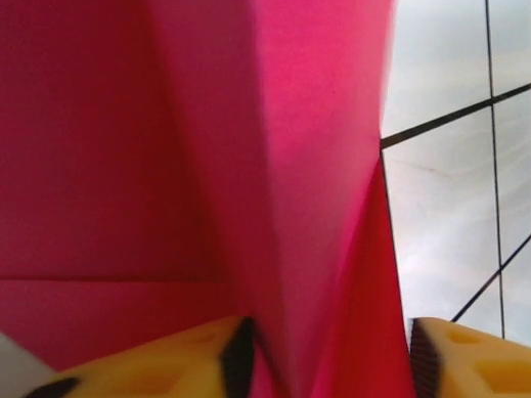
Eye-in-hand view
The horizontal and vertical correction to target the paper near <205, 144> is 3.0 centimetres left and 3.9 centimetres up.
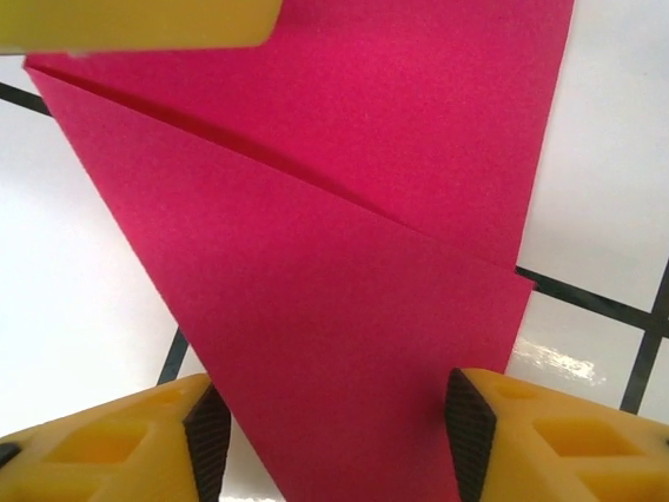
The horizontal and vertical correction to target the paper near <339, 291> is 0.0 centimetres right and 1.2 centimetres up.
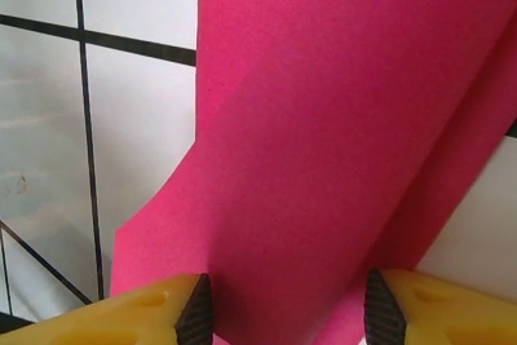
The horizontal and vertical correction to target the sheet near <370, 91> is 1.2 centimetres right and 4.0 centimetres up.
